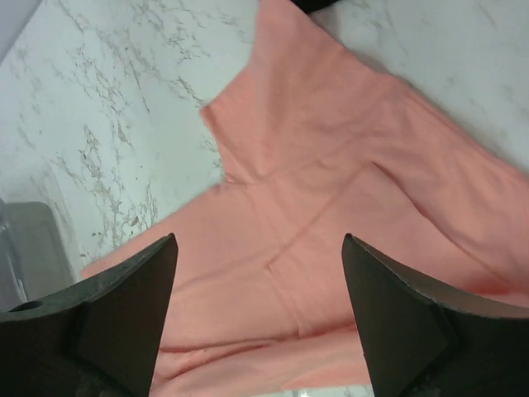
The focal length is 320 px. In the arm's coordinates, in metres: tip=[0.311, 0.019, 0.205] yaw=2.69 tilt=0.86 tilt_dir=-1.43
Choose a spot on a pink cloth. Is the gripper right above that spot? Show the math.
Pink cloth: at (333, 149)
Where the gripper would land: (368, 189)
Error right in the image ≈ -0.038 m
Error up in the image ≈ 0.037 m
Image right, in the arm's axes = (cos(yaw), sin(yaw)) = (cos(2.69), sin(2.69)) = (-0.900, 0.436)
Image up, in the arm's axes = (-sin(yaw), cos(yaw)) = (-0.436, -0.900)
Move = error right × image right + error up × image up = -0.038 × (-0.900, 0.436) + 0.037 × (-0.436, -0.900) = (0.018, -0.050) m
Target = tip + move = (0.311, 0.019) + (0.018, -0.050) = (0.329, -0.031) m
Length of the move = √(0.018² + (-0.050)²) = 0.053 m
Lined up (within 0.02 m)? 0.053 ≥ 0.02, so no
